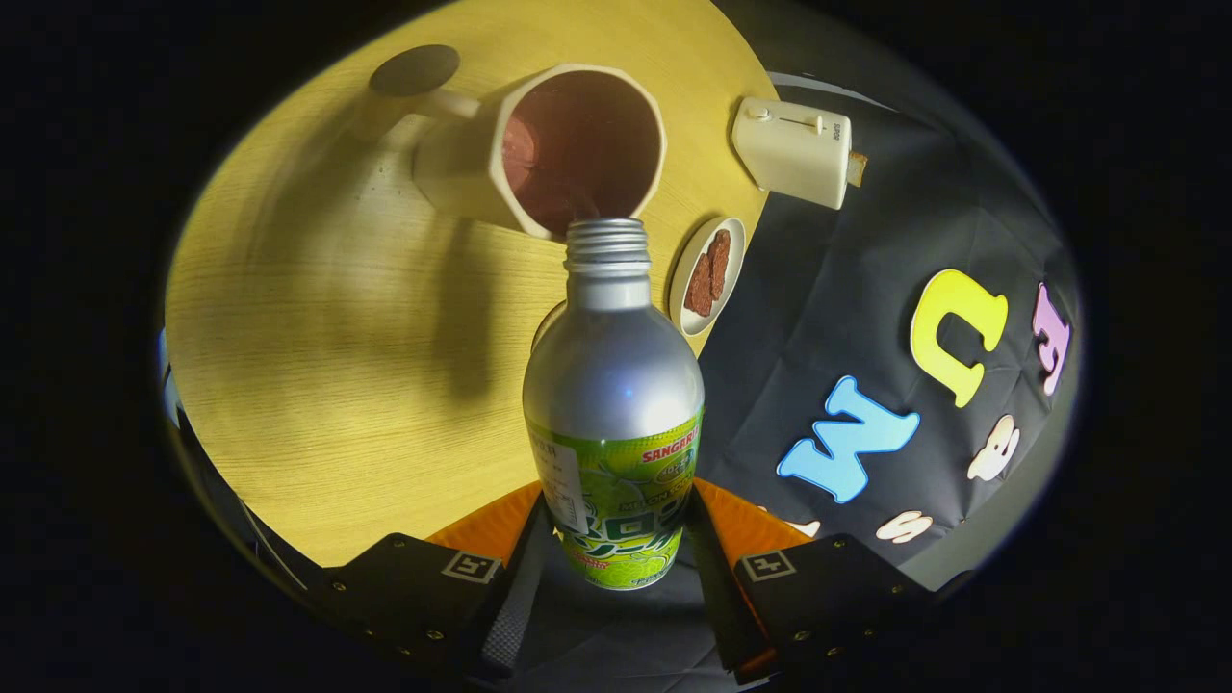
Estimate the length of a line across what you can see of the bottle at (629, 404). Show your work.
Real span ≈ 5.6 cm
Endpoints: (523, 391), (701, 414)
Span in the image = √((701 - 523)² + (414 - 391)²) = 179 px
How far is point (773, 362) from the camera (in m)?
0.671
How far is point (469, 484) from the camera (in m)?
0.322
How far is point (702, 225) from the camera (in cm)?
39.7
